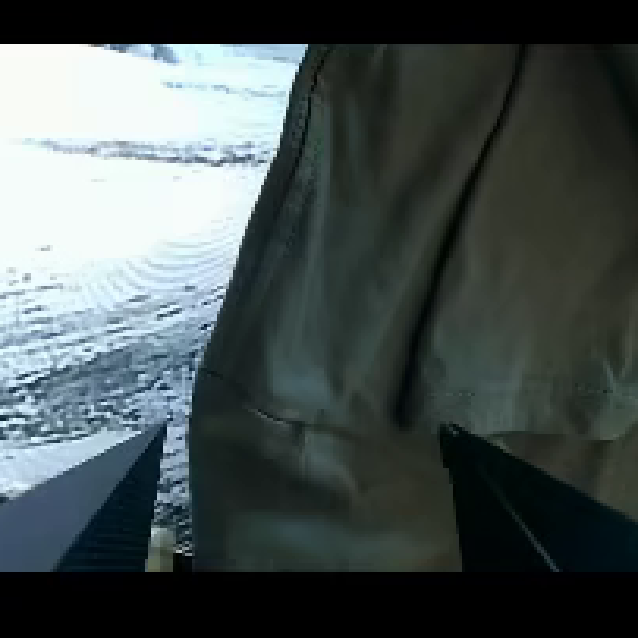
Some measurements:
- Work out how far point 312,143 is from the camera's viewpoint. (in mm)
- approximately 255 mm
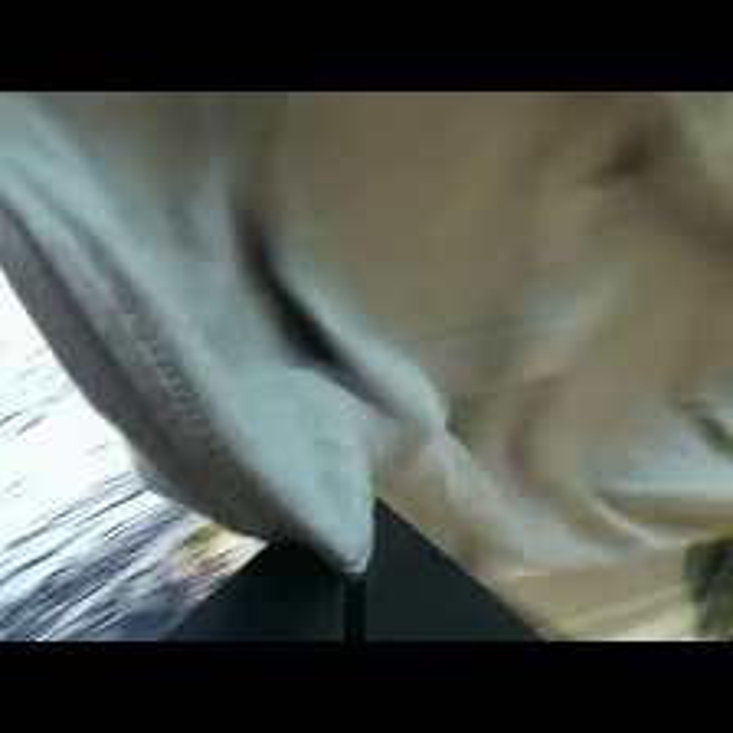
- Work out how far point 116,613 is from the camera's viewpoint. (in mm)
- approximately 261 mm
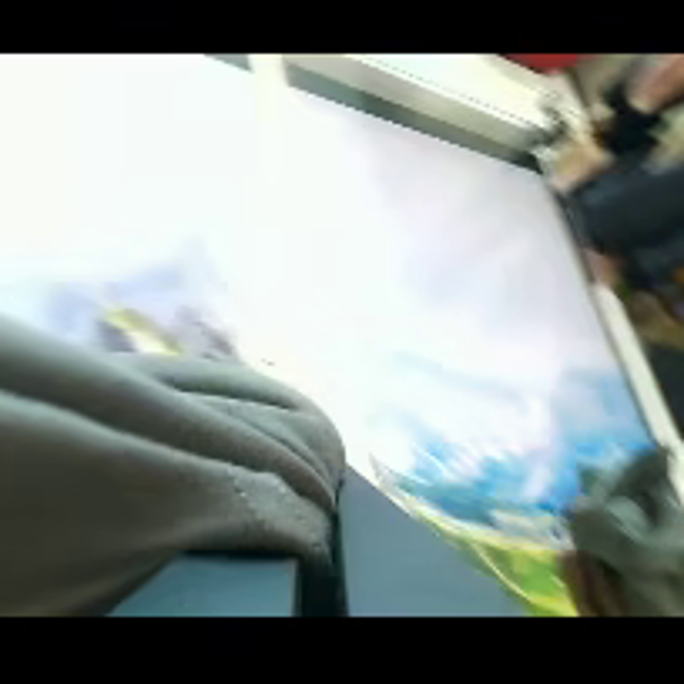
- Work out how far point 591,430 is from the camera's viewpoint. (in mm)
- approximately 1074 mm
